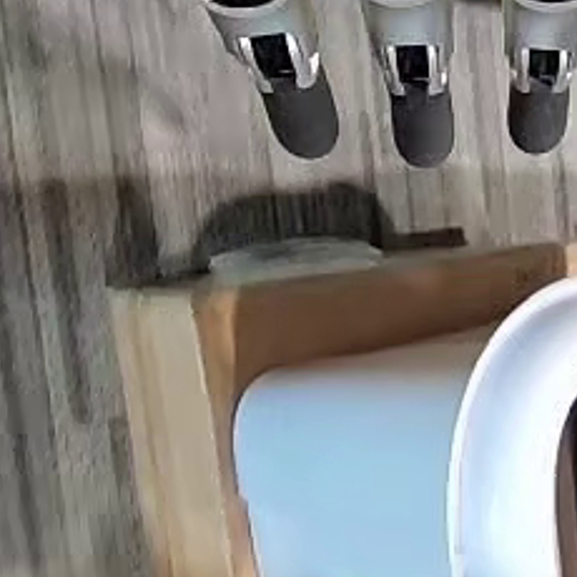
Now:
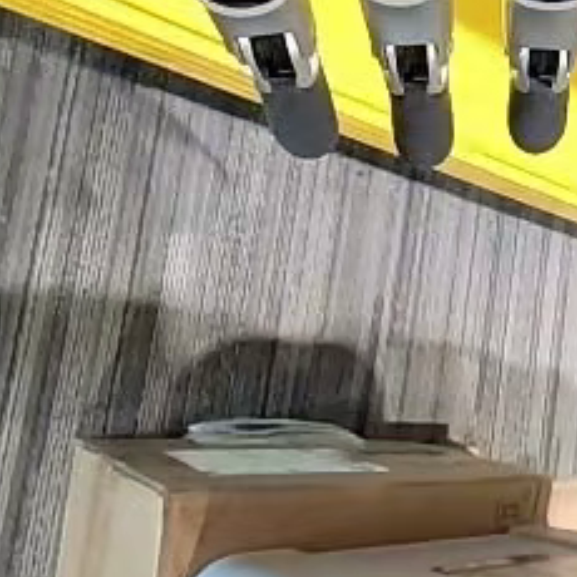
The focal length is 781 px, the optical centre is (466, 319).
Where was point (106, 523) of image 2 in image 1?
[150, 346]
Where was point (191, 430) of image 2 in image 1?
[212, 263]
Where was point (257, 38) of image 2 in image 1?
on the gripper
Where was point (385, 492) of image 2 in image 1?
[400, 272]
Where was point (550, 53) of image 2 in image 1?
on the gripper
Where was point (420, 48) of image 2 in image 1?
on the gripper
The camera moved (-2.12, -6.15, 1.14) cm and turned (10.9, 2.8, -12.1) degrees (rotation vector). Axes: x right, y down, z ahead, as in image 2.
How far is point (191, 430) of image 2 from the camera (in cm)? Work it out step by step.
Match in image 1: (212, 263)
Lens distortion: small
Without the rotation = (212, 263) rotated by (-10.9, -2.8, 12.1) degrees = (172, 354)
Disparity in y = 354 − 430 = -76 px
Pixels from centre = 354 − 319 = 35 px
Depth = (focal length × move down − pixels from centre × move ahead) / disparity = (781 × (-6.15) − 35 × 1.14) / (-76) = (-4803.15 − 39.9) / (-76) = -4843.05 / (-76) = 63.7 cm
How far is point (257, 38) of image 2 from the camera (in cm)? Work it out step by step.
Match in image 1: it moves with the camera, so can't triangulate
Depth ≈ 14.2 cm
